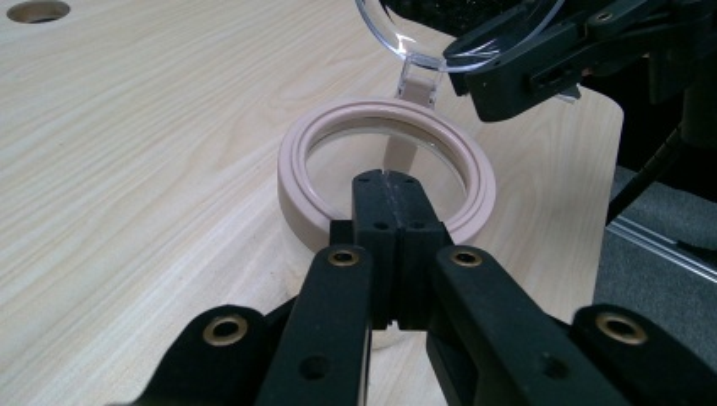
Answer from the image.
depth from camera for the spot at x=557, y=76
a. 3.9 cm b. 7.4 cm c. 14.0 cm d. 2.1 cm

c.

From this vantage point, how far off is the spot at x=651, y=17?
a. 3.0 cm b. 6.1 cm c. 1.4 cm d. 12.7 cm

d.

How far would I have to move to get from the spot at x=176, y=85 to the spot at x=85, y=274 in a straight line?
a. 29.9 cm b. 17.2 cm

b.

Which sits further from the lens, the spot at x=85, y=274 or the spot at x=381, y=264?
a. the spot at x=85, y=274 b. the spot at x=381, y=264

a.

Could you estimate how far the spot at x=176, y=85 is from the camera?
a. 83.5 cm b. 49.9 cm c. 17.8 cm d. 29.8 cm

d.

Does the spot at x=114, y=269 sit beyond the 30 cm mark from the camera?
a. Yes b. No

b.

If you measured straight from the spot at x=381, y=264 to the spot at x=651, y=17 with a ruler, what would you get?
a. 13.2 cm b. 6.1 cm c. 28.5 cm d. 61.5 cm

a.

